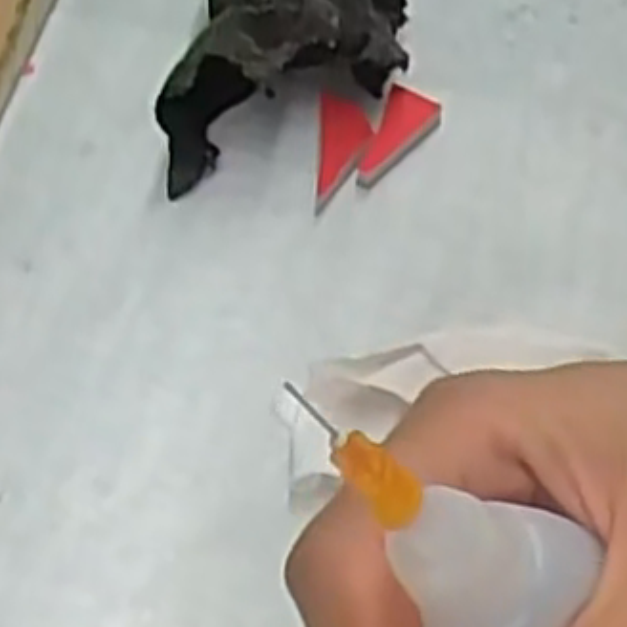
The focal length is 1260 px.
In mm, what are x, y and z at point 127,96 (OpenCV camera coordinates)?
(-51, -60, 360)

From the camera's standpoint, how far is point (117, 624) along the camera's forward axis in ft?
0.87

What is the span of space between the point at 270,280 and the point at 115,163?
2.27 inches

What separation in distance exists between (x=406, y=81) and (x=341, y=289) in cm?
6.9

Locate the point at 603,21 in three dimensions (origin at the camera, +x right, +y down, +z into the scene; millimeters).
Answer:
(86, -87, 378)

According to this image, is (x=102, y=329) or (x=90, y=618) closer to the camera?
(x=90, y=618)

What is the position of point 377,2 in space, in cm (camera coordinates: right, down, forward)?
(1.8, -8.5, 35.3)

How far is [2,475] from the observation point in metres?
0.29

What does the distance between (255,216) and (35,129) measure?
2.70 inches

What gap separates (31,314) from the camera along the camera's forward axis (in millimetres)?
314

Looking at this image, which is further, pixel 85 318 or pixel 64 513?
pixel 85 318

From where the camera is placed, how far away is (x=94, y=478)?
286 mm

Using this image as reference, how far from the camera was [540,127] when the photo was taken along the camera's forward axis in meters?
0.35

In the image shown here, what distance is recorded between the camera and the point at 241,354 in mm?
305

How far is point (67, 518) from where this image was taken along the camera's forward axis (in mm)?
280

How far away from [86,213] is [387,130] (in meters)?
0.08

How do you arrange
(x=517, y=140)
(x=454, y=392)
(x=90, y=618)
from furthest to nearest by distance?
1. (x=517, y=140)
2. (x=90, y=618)
3. (x=454, y=392)

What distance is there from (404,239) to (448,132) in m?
0.04

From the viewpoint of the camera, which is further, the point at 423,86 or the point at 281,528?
the point at 423,86

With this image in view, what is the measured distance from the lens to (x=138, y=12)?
388 mm

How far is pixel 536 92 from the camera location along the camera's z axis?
362 millimetres

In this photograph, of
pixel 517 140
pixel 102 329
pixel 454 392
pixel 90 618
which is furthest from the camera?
pixel 517 140

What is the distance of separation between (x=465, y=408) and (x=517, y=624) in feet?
0.13
